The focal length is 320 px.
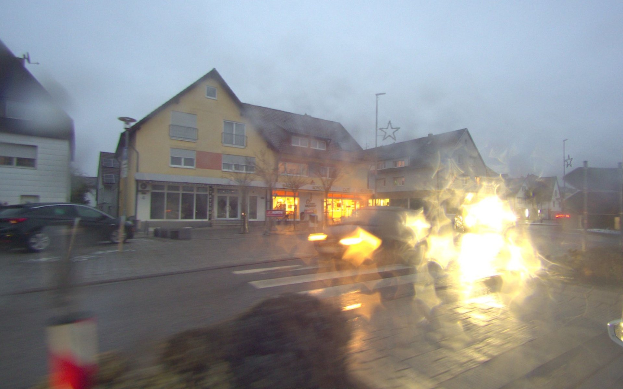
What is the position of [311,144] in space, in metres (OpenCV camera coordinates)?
(-0.21, -5.19, 33.04)

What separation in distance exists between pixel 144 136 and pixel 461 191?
4023 cm

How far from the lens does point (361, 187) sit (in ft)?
113

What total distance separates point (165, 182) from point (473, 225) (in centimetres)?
2168

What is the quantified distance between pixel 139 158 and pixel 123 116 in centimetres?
977

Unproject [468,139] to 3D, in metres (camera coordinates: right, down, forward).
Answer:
(22.39, -8.03, 46.32)

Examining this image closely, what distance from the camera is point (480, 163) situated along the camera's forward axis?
47.9 m

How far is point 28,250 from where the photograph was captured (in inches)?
354

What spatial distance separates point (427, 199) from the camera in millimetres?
44847

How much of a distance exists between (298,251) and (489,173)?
5133 cm

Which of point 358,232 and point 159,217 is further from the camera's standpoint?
point 159,217

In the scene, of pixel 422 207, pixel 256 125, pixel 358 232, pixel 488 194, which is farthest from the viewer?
pixel 488 194

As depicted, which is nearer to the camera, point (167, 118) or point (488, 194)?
point (167, 118)

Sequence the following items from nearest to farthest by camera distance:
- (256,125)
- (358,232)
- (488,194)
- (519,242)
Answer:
(358,232) → (519,242) → (256,125) → (488,194)

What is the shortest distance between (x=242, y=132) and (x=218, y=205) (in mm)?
6576

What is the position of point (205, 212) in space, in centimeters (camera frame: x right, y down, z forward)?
(-895, 124, 2639)

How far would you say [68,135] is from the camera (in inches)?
883

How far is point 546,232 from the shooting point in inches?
597

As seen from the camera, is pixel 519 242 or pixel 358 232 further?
pixel 519 242

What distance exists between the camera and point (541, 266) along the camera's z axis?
6.69 meters

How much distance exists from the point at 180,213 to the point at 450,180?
3499 cm

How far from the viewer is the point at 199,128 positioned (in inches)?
1027

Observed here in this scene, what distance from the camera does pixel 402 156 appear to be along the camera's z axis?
48.5 metres
